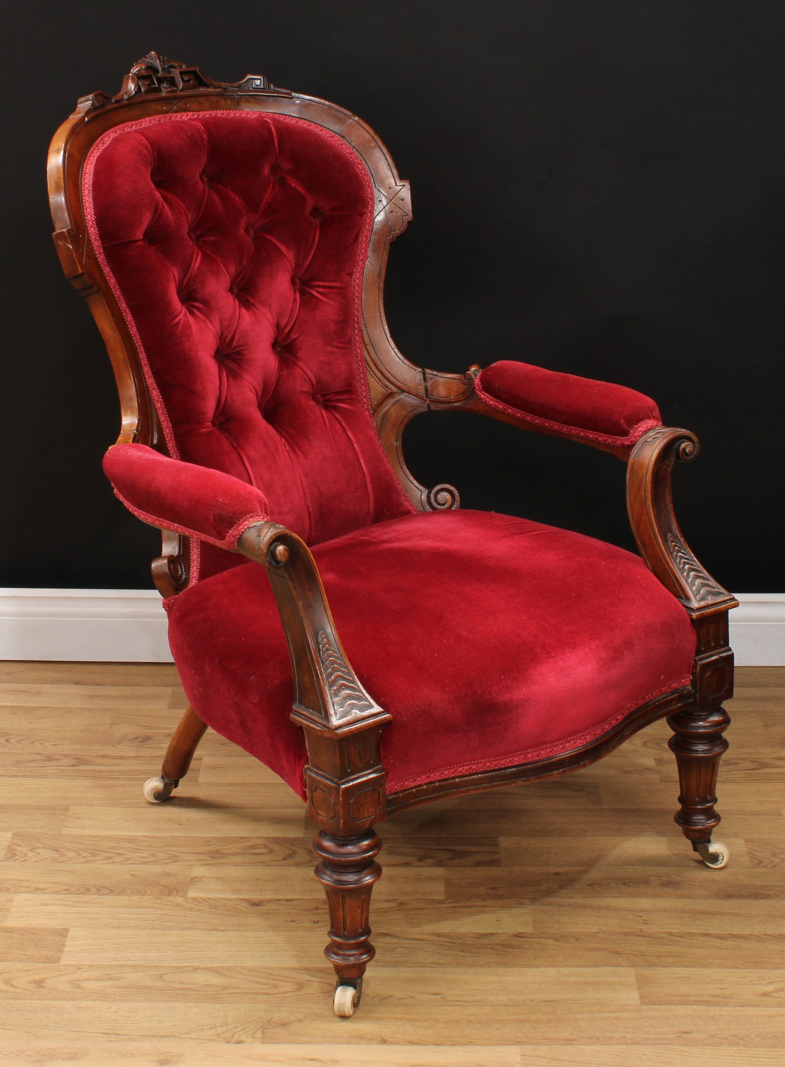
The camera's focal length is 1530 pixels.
what's the real distance the seat cushion near x=445, y=643 to the spot at pixel x=86, y=772 Answer: 0.87 metres
Along the viewing direction, how far away is the seat cushion? Answer: 1.85 metres
Farther one, the spot at pixel x=227, y=291 or the spot at pixel x=483, y=278? Answer: The spot at pixel x=483, y=278
What is the Euclidean distance between the spot at pixel x=16, y=706 and the spot at pixel x=227, y=291? Answer: 0.91 metres
